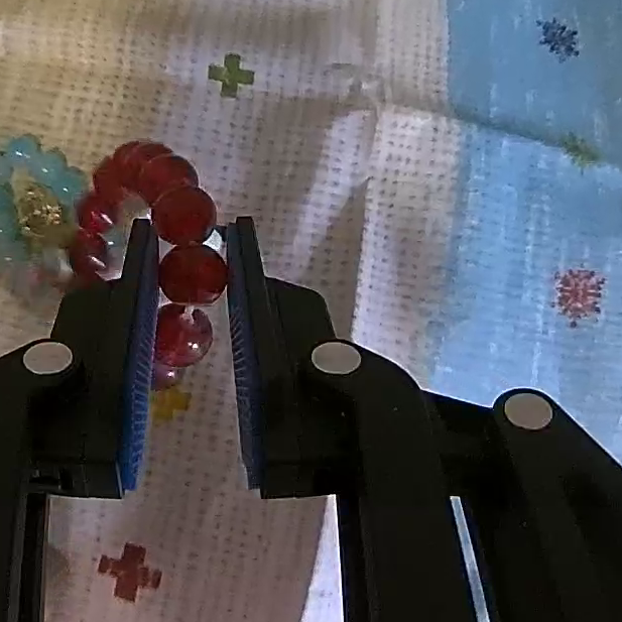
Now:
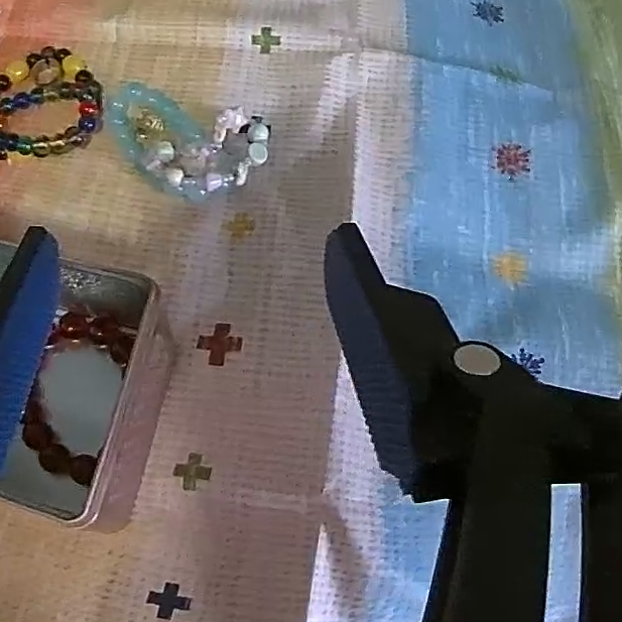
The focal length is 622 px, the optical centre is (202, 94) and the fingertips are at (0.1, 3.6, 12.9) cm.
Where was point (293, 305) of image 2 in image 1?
[238, 540]
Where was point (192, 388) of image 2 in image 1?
[90, 621]
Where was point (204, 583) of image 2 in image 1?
out of view
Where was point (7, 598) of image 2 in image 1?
out of view
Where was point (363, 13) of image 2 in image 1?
[385, 33]
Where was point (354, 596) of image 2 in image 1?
out of view
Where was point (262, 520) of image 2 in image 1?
out of view
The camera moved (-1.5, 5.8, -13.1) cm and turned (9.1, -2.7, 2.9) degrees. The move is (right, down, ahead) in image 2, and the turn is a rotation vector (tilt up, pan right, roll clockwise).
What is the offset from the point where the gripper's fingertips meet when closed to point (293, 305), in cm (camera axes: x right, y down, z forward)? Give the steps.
Same point in image 1: (238, 540)
Lens distortion: too large to triangulate
Depth by eye ≈ 25.3 cm
Right of the camera ≈ 3.9 cm
Down from the camera ≈ 9.1 cm
Offset = (right, down, depth) - fingertips = (3.9, 9.1, 25.3) - (0.1, 3.6, 12.9) = (3.8, 5.5, 12.4) cm
Is that point where the fingertips would close? no
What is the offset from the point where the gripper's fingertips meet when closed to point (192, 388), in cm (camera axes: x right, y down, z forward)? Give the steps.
Same point in image 1: (90, 621)
Lens distortion: too large to triangulate
Depth by eye ≈ 23.9 cm
Right of the camera ≈ -0.4 cm
Down from the camera ≈ 12.3 cm
Offset = (right, down, depth) - fingertips = (-0.4, 12.3, 23.9) - (0.1, 3.6, 12.9) = (-0.5, 8.7, 11.0) cm
Is that point where the fingertips would close? no
